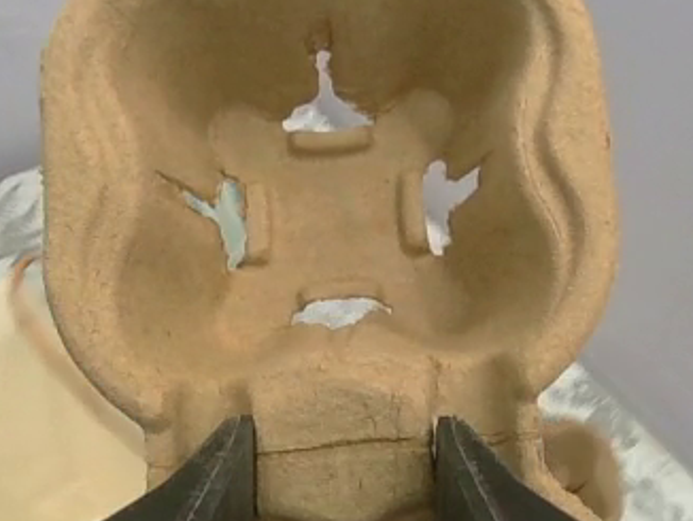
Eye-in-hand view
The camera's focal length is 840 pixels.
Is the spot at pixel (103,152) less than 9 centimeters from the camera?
No.
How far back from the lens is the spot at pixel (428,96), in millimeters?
Approximately 193 millimeters.
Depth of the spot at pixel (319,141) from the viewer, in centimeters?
Roughly 19.5 centimeters from the viewpoint.
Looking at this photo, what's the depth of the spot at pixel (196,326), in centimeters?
About 17.1 centimeters from the camera.
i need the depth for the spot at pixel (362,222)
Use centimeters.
Somewhere near 19.3 centimeters.
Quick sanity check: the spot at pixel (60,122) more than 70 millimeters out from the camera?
Yes.
